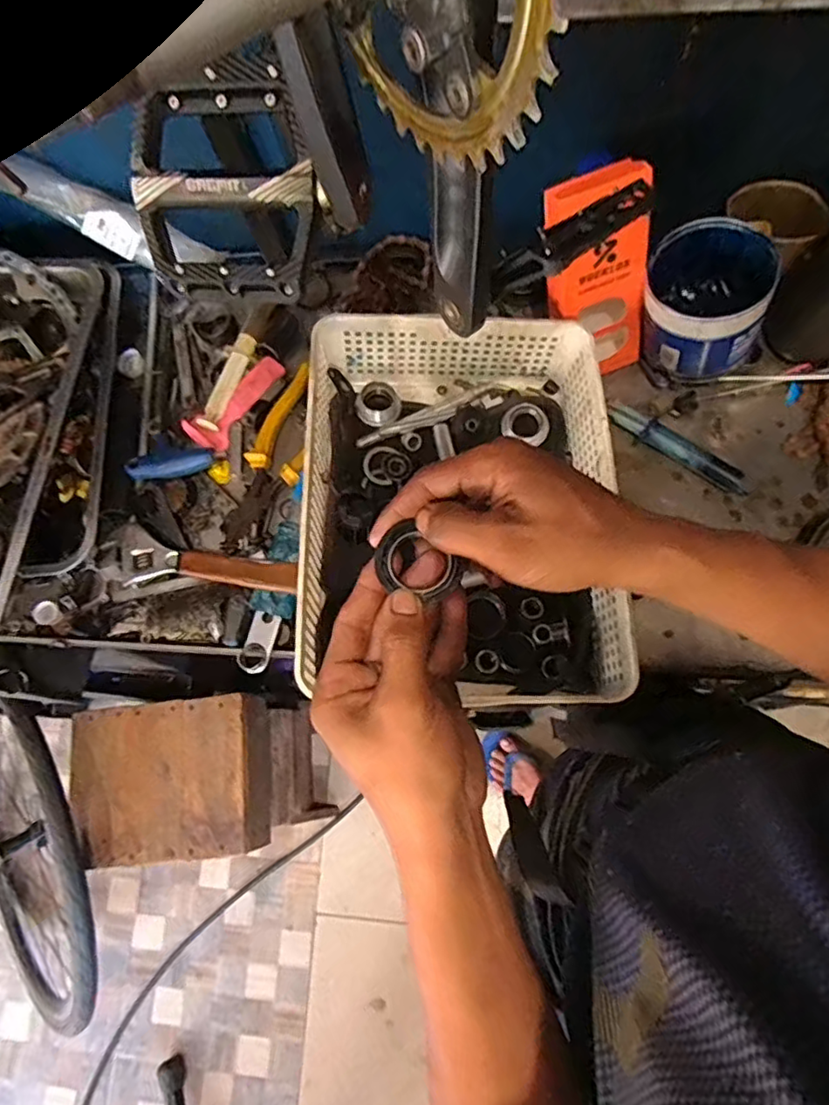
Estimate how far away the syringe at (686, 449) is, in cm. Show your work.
Edge pixels: (608, 408), (747, 489)
Actual size ≈ 15.1 cm
Size in pixels = sqrt((747 - 608)^2 + (489 - 408)^2) = 161 px
Focal length ≈ 610 px
Distance from the camera = focal length * actual size / size in pixels = 610 * 15.1 / 161 = 57.2 cm
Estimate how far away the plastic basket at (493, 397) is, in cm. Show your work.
Edge pixels: (488, 319), (486, 710)
Actual size ≈ 33.7 cm
Size in pixels = sqrt((488 - 486)^2 + (710 - 319)^2) = 391 px
Distance from the camera = focal length * actual size / size in pixels = 610 * 33.7 / 391 = 52.6 cm
